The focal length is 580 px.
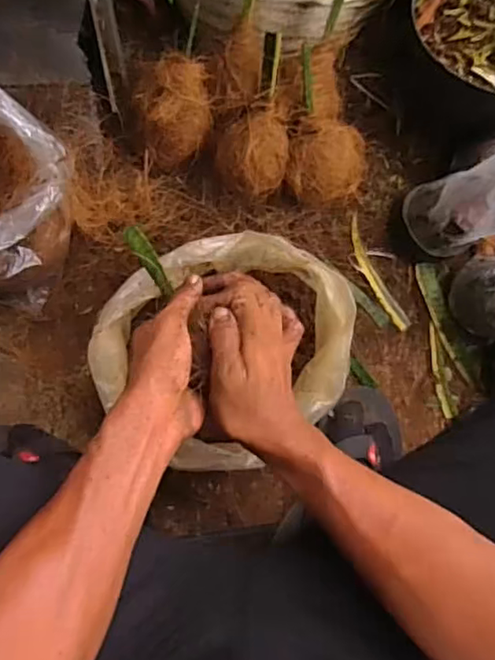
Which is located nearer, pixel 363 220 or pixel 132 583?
pixel 132 583

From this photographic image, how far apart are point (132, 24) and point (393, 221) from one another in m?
0.469

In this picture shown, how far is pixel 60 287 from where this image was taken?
71.7cm

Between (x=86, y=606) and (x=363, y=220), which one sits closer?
(x=86, y=606)

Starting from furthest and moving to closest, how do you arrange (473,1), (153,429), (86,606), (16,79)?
(473,1)
(16,79)
(153,429)
(86,606)

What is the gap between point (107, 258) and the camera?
28.81 inches

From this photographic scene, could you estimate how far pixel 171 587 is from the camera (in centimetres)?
40.9

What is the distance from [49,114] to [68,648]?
23.71 inches

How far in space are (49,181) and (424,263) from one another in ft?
1.591

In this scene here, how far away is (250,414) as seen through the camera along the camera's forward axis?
0.422 metres

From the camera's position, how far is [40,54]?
0.686 metres

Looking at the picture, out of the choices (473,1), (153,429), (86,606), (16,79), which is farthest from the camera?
(473,1)

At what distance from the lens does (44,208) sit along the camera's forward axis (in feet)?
1.814

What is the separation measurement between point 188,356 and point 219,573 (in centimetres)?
15.7

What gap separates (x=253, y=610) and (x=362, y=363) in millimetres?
416

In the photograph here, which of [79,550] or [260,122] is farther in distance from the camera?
[260,122]

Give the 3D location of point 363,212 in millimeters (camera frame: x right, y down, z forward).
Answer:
(145, -152, 792)

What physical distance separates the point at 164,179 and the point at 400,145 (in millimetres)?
330

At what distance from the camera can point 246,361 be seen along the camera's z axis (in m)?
0.424

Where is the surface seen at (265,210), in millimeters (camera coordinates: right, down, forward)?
(18, -152, 754)

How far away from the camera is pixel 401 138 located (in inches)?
32.91

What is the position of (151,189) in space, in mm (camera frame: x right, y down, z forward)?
(-123, -175, 717)

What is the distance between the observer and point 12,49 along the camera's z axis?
674mm
